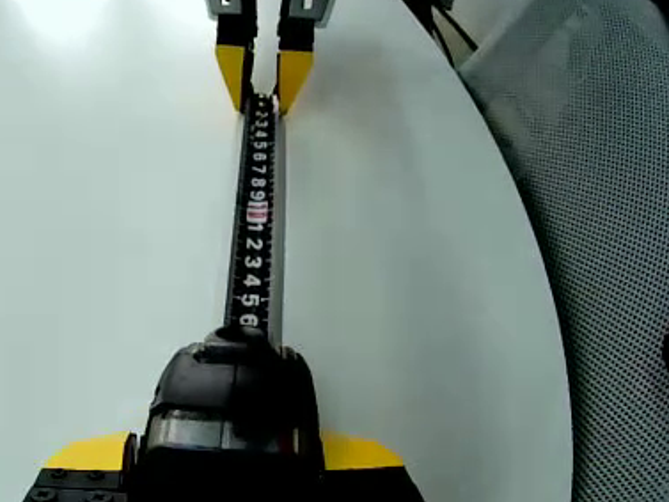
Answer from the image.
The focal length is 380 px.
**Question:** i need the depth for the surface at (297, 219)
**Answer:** approx. 8.2in

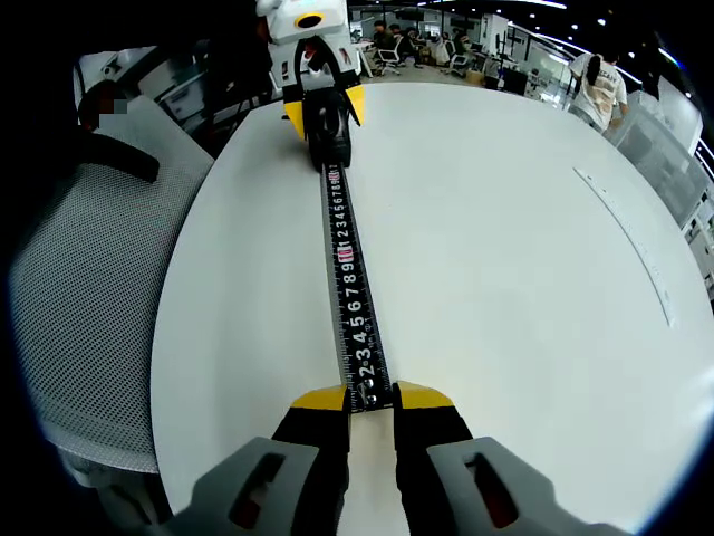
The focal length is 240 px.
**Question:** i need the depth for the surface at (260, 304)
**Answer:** approx. 6.4in

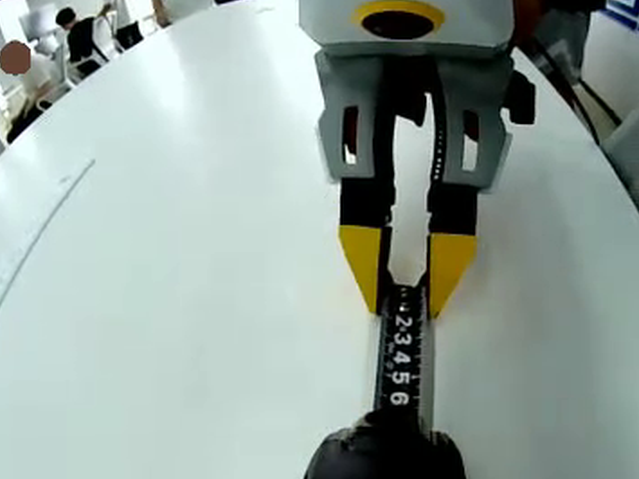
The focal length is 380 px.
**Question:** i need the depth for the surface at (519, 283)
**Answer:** approx. 7.7in

